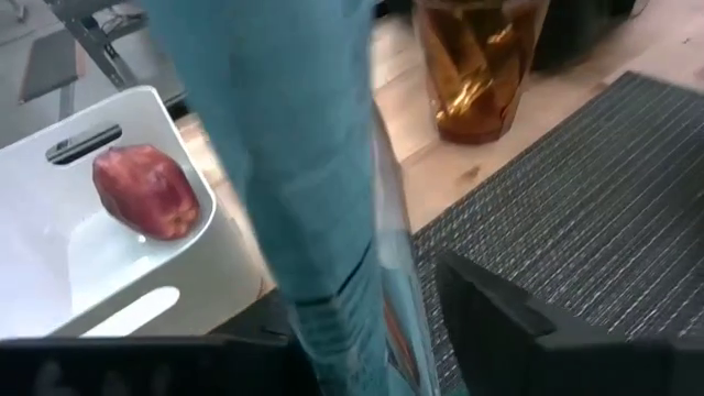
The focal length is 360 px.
distance left right from fingers to the red fruit? Roughly is fine. Reply in plain English.
Answer: The left/right displacement of the red fruit relative to the tool tip is 154 millimeters to the left.
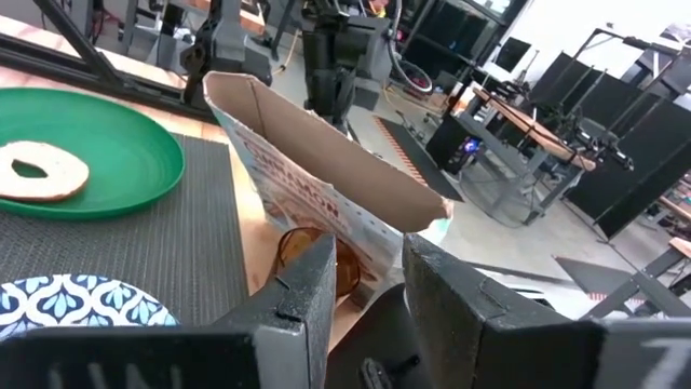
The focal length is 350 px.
distance left right from fingers to the blue-and-white patterned bowl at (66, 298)? Roughly is fine. Reply in plain English.
Answer: The left/right displacement of the blue-and-white patterned bowl relative to the tool tip is 248 millimeters to the left.
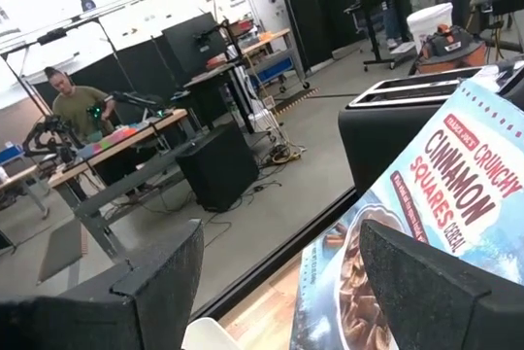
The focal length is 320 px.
distance left right from fingers to the cereal box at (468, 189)? Roughly is fine. Reply in plain English.
Answer: The left/right displacement of the cereal box relative to the tool tip is 145 millimeters to the right.
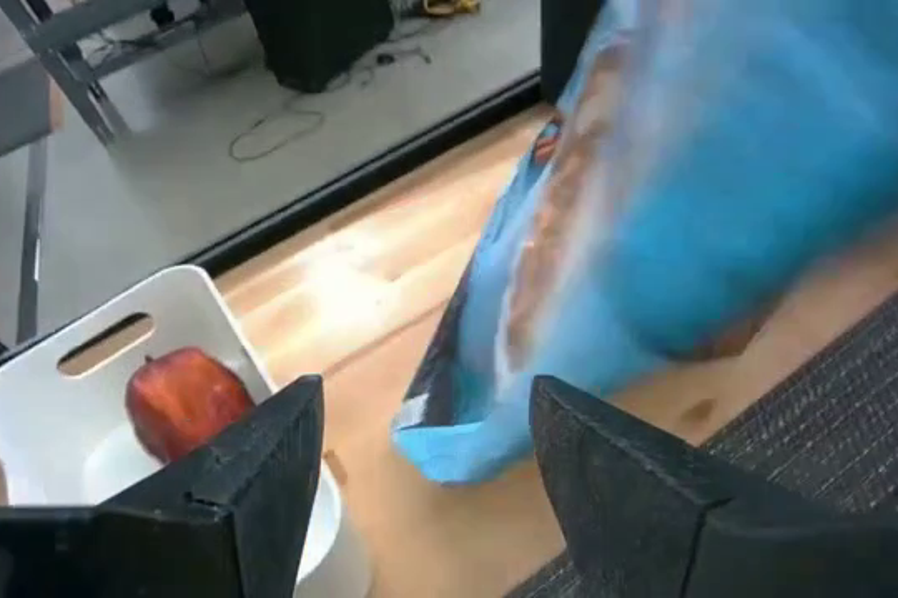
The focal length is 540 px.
distance left right from fingers to the red fruit? Roughly is fine. Reply in plain English.
Answer: The left/right displacement of the red fruit relative to the tool tip is 104 millimeters to the left.
